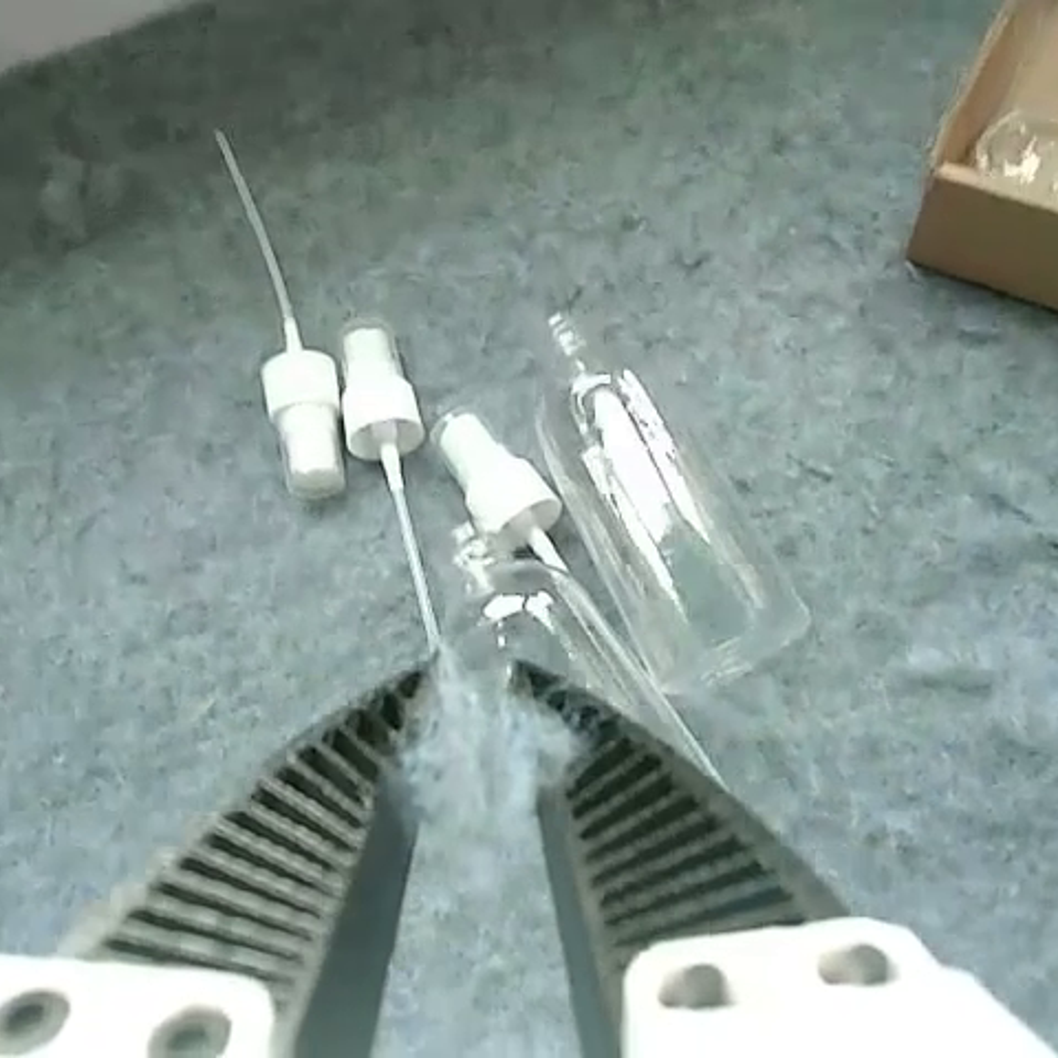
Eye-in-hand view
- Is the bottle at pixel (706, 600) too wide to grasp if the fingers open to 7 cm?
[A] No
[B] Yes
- A
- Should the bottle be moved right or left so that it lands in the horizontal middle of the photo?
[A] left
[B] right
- A
